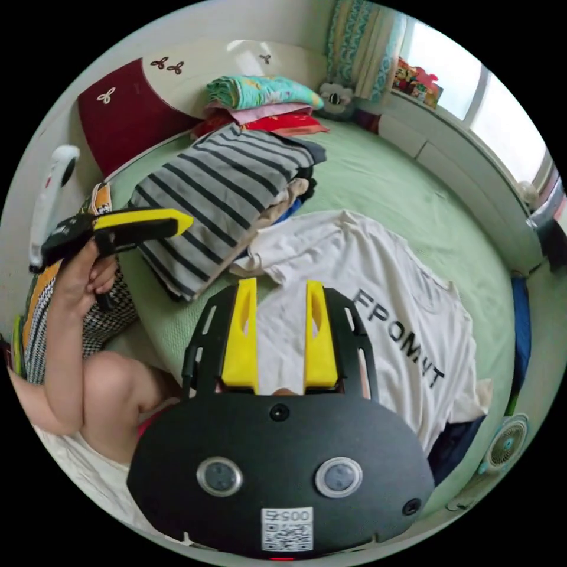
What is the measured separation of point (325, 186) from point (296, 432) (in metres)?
0.530

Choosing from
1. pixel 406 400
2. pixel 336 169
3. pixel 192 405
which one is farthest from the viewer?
pixel 336 169

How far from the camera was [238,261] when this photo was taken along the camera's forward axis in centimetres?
30.0

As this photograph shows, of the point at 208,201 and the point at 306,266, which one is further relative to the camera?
the point at 306,266

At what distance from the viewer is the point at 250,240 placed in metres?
0.296

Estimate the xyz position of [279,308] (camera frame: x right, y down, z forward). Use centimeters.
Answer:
(-1.1, 3.8, 29.2)

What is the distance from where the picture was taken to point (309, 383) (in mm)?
60

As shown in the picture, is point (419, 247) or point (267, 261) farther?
point (419, 247)

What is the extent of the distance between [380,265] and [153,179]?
0.509 m

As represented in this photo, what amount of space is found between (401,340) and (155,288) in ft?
1.745

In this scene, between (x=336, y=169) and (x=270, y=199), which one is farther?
(x=336, y=169)

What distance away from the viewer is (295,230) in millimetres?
351

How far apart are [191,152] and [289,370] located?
458mm

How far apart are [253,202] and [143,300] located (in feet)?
1.060

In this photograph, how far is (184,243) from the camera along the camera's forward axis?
22.8 centimetres

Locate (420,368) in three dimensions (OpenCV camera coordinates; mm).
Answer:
(273, 165, 244)

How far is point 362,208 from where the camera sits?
0.405 m

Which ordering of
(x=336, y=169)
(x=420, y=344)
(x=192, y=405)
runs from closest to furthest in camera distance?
(x=192, y=405), (x=420, y=344), (x=336, y=169)

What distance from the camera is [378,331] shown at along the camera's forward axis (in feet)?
0.917

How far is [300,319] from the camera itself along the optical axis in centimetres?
28.4

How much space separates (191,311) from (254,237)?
18.8 centimetres

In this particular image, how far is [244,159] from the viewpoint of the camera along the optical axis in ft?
0.781

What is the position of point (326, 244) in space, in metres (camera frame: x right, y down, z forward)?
(0.087, -0.090, 0.341)
